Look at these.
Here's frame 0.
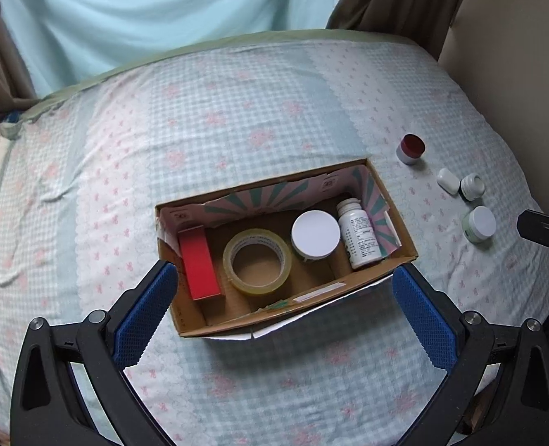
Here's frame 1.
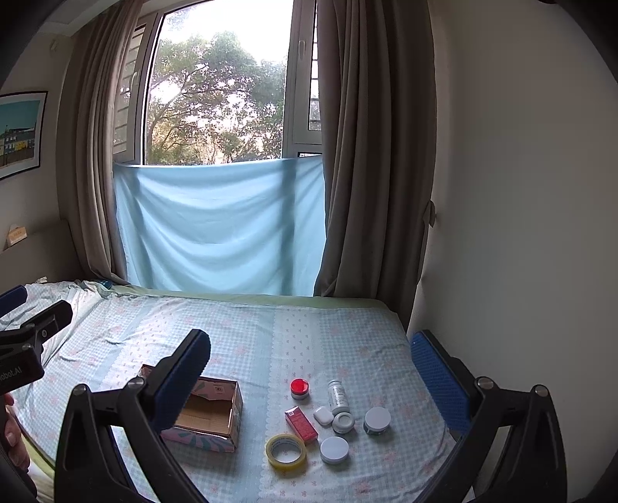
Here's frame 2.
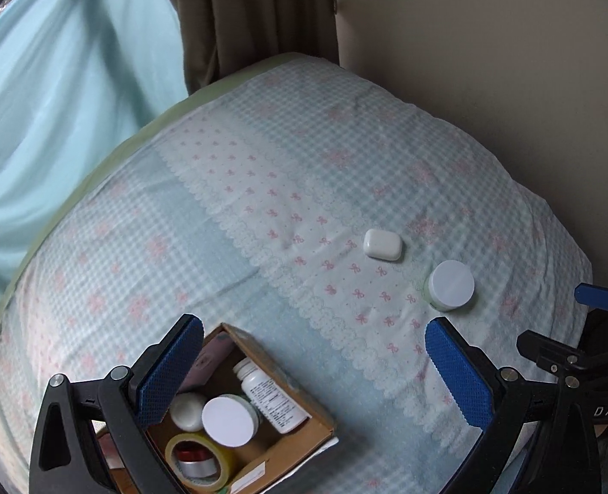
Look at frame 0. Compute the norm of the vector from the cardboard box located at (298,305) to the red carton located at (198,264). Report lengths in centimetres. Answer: ~15.0 cm.
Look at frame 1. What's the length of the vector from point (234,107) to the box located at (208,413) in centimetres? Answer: ~130.9 cm.
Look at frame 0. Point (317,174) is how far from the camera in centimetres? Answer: ~34.8 cm.
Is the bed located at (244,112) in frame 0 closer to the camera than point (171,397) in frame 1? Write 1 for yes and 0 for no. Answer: 0
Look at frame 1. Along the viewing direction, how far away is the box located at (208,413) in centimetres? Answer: ~52.6 cm.
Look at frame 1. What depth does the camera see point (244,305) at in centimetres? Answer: ~101.1 cm.
